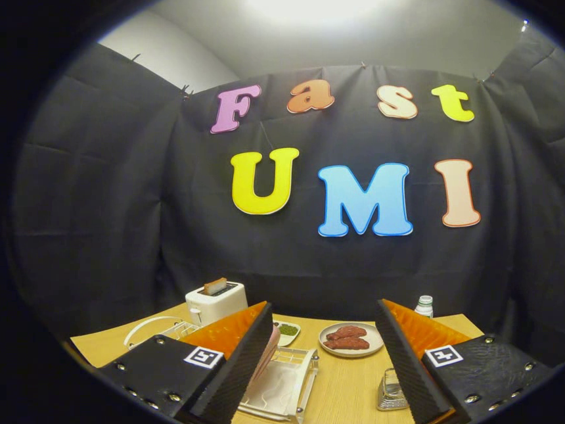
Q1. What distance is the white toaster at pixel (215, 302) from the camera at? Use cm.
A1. 54.5 cm

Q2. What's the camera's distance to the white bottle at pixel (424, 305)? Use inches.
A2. 15.4 in

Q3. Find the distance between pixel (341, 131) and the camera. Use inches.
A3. 31.8 in

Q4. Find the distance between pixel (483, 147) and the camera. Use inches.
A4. 22.3 in

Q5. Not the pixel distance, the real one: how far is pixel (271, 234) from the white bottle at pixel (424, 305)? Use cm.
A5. 61.4 cm

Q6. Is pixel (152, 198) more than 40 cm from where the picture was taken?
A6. yes

